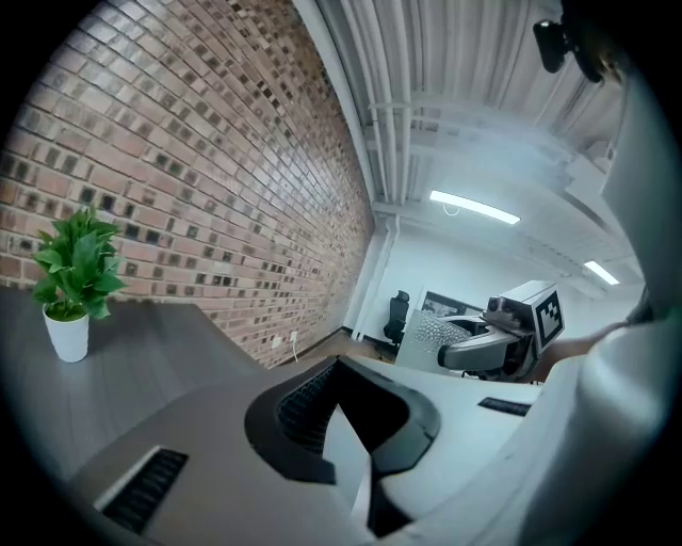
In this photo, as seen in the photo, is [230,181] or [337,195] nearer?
[230,181]

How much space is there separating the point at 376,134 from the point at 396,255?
2155mm

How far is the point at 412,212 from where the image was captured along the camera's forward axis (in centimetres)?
240.4

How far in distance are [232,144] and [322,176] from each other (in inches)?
29.09

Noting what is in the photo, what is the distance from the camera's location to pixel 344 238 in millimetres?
1939

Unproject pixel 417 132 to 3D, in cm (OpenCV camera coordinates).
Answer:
(85.6, -156.0, 135.7)

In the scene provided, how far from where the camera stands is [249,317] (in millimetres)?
898

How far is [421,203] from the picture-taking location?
237.9cm

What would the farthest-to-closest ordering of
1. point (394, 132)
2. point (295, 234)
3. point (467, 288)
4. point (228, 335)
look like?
point (467, 288), point (394, 132), point (295, 234), point (228, 335)

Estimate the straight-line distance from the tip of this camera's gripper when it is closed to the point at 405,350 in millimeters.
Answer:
88

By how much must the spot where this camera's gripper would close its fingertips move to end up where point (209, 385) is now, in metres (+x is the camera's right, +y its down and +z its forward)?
(-0.294, 0.194, 0.139)

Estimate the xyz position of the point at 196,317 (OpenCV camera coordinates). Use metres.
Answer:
(-0.537, 0.168, 0.473)

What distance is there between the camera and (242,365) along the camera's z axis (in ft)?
1.21

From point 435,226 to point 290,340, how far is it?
8.783 feet

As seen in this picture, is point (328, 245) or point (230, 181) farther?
point (328, 245)

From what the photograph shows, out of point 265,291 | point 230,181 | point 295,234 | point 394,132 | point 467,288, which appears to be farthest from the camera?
point 467,288

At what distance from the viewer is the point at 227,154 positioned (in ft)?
1.59

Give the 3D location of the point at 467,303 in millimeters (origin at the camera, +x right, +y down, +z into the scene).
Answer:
(2474, 604, 2637)

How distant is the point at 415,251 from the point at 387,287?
0.90 meters

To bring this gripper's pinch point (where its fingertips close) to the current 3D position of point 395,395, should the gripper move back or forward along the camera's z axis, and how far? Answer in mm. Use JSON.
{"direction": "back", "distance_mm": 54}

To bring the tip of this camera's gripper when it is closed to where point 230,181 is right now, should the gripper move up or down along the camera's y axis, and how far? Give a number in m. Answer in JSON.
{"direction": "up", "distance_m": 0.438}

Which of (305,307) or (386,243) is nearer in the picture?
(305,307)

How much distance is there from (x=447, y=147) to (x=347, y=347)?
3.00 metres

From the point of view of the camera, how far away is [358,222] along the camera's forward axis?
7.347ft

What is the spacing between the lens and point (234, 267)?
716 mm

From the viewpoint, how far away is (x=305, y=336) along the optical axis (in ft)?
5.70

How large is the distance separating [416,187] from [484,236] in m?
1.39
